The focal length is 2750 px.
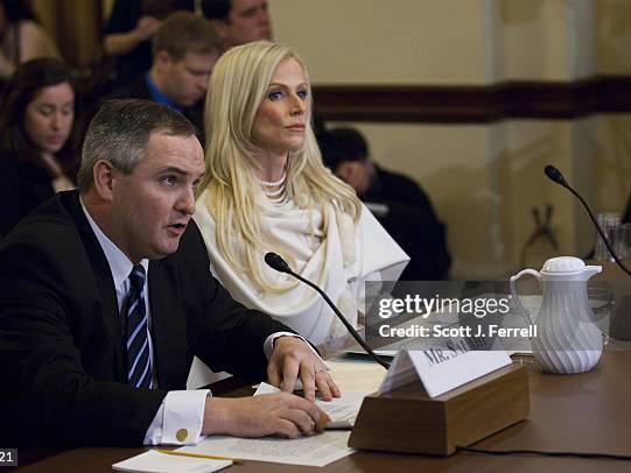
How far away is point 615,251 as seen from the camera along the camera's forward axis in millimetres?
7442

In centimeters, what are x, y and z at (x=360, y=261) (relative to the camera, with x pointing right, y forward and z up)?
(12, 749, -7)

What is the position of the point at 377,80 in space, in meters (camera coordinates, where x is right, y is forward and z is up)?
(0.31, 13.80, 0.78)

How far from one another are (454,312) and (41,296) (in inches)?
28.7

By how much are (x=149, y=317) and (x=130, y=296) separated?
0.12 meters

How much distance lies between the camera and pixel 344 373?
5.26 meters

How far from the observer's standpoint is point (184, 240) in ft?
19.3

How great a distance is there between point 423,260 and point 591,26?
1.79 metres

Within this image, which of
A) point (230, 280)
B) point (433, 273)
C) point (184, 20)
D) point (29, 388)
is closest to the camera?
point (29, 388)

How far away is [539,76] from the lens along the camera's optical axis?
1343 centimetres

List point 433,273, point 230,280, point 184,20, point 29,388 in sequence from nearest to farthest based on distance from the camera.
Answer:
point 29,388
point 230,280
point 184,20
point 433,273

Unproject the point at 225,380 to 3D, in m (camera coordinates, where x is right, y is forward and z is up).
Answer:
(-0.18, 5.36, -0.28)

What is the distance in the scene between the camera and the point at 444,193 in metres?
13.8

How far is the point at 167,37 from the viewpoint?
34.4ft

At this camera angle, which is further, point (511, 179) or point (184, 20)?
point (511, 179)

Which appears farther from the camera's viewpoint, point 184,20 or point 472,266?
point 472,266

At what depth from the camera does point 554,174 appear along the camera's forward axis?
5768 mm

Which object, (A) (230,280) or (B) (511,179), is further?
(B) (511,179)

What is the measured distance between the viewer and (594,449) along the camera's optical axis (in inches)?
160

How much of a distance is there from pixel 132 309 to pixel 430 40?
8329 millimetres

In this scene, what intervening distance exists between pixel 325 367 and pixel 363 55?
28.9ft

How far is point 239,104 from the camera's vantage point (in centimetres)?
740

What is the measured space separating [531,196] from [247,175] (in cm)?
651
